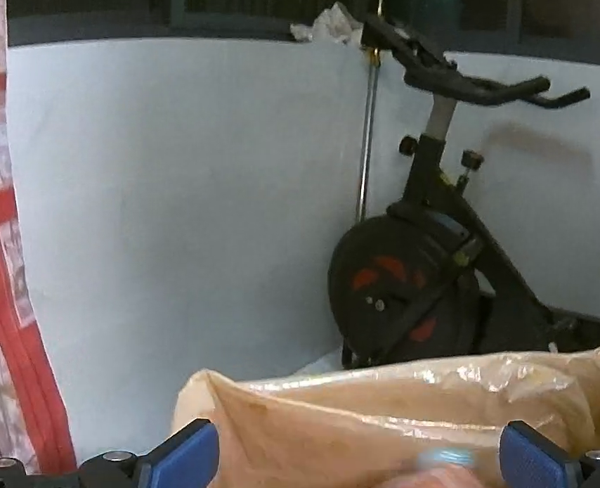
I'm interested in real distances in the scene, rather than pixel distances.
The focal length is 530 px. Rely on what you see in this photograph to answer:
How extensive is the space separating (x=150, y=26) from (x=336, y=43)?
1.899 ft

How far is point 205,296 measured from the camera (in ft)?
4.209

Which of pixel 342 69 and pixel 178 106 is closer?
pixel 178 106

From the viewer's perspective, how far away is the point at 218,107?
1218 mm

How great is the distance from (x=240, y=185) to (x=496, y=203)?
706 millimetres

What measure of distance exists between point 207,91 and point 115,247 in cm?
41.3

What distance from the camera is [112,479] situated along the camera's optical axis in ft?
0.277

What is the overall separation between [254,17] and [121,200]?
66.3 centimetres

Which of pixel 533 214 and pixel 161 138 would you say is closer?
pixel 161 138

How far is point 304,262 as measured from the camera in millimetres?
1537

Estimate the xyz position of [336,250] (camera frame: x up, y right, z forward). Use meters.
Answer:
(-0.019, 0.104, 1.492)

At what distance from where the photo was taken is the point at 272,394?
28.0cm

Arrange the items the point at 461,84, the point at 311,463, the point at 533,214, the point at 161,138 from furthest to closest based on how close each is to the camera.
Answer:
the point at 533,214 > the point at 161,138 > the point at 461,84 > the point at 311,463

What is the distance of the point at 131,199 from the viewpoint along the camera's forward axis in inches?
42.81

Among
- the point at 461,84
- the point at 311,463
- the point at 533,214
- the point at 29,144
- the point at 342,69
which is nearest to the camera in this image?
the point at 311,463

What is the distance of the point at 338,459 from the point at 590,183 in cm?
120.4

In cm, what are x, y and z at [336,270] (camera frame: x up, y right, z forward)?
(-7.5, 10.5, 150.3)

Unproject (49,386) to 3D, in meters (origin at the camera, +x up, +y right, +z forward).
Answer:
(-0.197, -0.373, 0.690)

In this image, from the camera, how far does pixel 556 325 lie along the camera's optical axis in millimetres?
964

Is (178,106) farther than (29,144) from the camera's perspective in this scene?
Yes

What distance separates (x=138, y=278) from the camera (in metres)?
1.132

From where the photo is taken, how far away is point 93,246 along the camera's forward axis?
3.390 feet

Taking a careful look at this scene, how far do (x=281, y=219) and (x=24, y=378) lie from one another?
0.901 m
